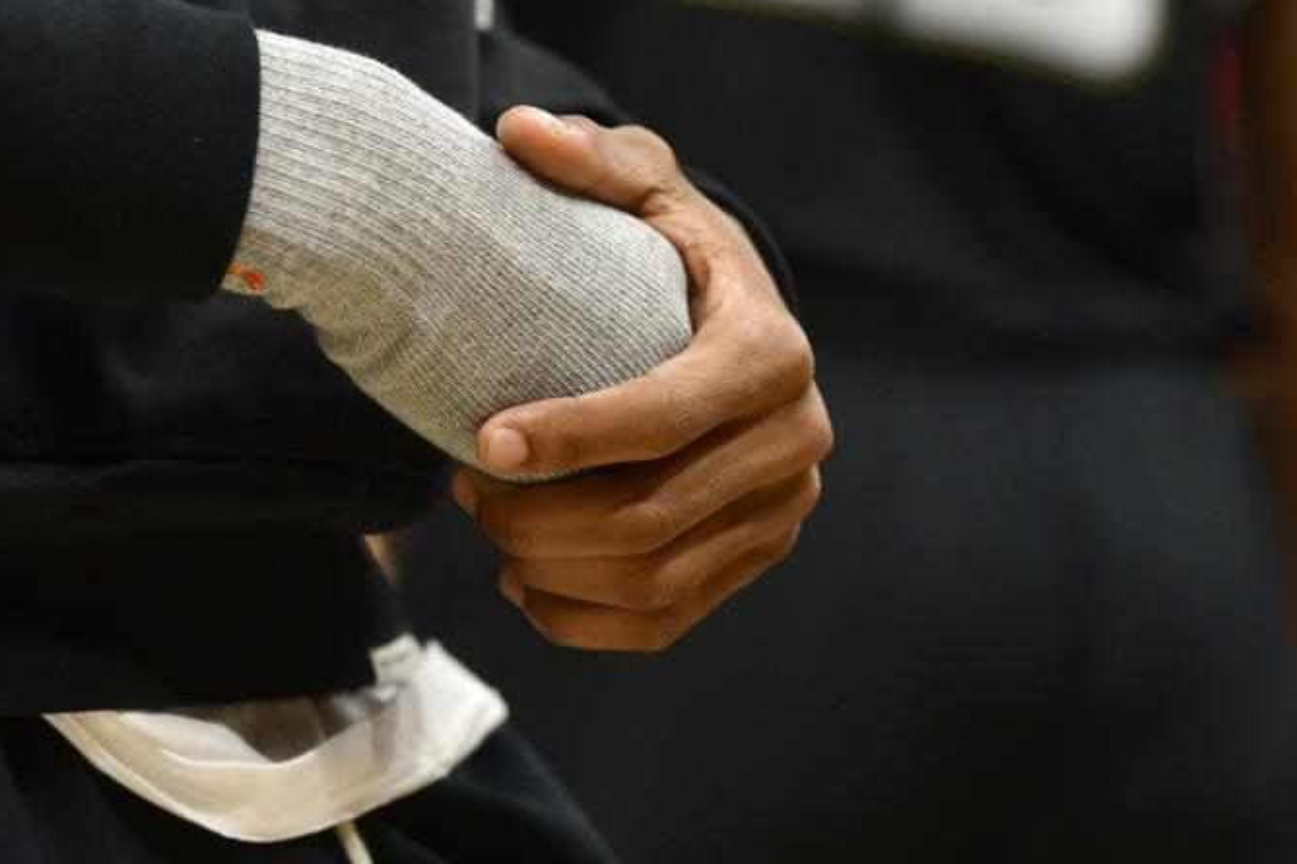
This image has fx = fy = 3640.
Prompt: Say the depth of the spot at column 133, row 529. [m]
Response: I'd estimate 1.014 meters.

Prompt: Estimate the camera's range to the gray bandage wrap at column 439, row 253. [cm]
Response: Estimated at 95.2 centimeters.

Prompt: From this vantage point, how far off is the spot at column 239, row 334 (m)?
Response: 1.028 meters, roughly.

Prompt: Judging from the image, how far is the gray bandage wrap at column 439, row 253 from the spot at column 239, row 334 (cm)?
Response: Just about 9.7 centimeters.

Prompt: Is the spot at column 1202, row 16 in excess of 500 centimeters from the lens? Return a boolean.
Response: false

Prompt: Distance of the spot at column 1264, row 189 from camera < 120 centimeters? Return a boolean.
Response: false

